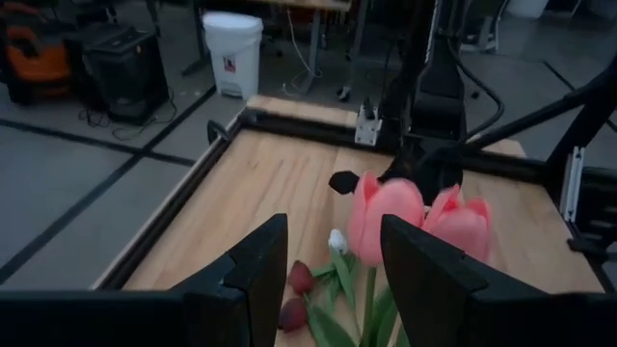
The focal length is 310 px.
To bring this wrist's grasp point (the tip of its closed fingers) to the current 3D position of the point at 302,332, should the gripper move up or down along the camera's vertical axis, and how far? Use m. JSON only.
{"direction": "down", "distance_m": 0.191}

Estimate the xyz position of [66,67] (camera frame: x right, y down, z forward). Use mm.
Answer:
(-1807, -802, 2281)

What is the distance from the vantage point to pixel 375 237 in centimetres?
15.4

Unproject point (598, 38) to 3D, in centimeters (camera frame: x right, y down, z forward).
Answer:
(468.7, -225.2, 504.0)

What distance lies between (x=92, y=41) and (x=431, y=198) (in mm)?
2512

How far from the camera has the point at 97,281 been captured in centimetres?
43.0

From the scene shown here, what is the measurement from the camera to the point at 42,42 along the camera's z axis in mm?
2196

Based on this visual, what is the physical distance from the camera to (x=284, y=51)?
3577mm

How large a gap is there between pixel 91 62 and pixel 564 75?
4790 millimetres

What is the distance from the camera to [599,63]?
4.181m

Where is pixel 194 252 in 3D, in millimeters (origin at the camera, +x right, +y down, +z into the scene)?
(-187, 122, 501)

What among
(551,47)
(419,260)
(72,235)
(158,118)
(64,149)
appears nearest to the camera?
(419,260)

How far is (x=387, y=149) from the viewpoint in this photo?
0.747 metres

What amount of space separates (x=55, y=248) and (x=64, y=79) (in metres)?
1.525

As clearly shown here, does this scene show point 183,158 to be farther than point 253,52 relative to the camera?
No

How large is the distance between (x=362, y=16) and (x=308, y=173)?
2.199 metres

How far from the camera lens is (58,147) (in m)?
2.014

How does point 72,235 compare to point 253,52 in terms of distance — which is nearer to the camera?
point 72,235

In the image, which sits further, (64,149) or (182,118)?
(182,118)

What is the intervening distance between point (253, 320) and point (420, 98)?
1.322ft

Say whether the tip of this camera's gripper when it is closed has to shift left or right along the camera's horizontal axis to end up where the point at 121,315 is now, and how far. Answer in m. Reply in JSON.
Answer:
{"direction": "left", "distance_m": 0.031}

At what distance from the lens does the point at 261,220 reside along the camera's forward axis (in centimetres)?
56.4

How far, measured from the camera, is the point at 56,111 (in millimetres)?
2339

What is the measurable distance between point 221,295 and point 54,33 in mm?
3094

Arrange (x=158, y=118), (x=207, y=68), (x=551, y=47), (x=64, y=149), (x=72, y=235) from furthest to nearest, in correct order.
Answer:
(x=551, y=47) > (x=207, y=68) > (x=158, y=118) > (x=64, y=149) > (x=72, y=235)

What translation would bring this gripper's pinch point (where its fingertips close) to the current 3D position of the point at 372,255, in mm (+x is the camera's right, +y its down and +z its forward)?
(21, 21, 46)

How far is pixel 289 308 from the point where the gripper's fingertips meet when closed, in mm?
357
